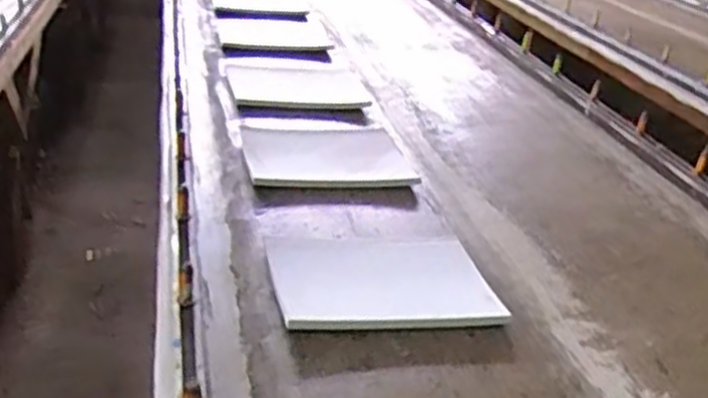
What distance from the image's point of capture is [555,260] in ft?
3.420

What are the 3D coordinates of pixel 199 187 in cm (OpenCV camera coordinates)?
(-23.8, -1.7, 114.8)

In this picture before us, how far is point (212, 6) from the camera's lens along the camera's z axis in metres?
2.280

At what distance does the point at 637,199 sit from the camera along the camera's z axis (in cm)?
125.9

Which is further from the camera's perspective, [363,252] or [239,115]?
[239,115]

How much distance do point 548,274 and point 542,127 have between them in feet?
2.063

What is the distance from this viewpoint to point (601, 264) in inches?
40.75

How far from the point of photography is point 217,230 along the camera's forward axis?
1.017 metres

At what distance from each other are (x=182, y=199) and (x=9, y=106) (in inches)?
47.79

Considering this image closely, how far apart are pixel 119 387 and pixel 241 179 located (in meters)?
0.899

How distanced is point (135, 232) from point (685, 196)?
1920 mm

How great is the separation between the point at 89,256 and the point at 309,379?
1842 millimetres

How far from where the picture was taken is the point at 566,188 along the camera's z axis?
48.80 inches

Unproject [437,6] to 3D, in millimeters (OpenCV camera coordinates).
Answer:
(280, -645, 2522)

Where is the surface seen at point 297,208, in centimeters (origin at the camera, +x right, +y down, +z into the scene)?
(-8.4, 1.3, 111.5)

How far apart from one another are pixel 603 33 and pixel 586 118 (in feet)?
2.540

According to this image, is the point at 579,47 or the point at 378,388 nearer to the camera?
the point at 378,388

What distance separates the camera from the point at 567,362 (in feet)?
2.761

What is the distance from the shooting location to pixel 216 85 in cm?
156.7

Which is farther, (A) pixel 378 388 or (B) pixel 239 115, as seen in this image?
(B) pixel 239 115

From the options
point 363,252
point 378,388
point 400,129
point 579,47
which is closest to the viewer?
point 378,388

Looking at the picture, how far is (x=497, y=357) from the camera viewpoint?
828 millimetres

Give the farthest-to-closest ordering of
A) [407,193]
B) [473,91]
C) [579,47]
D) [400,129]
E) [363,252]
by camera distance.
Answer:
[579,47]
[473,91]
[400,129]
[407,193]
[363,252]
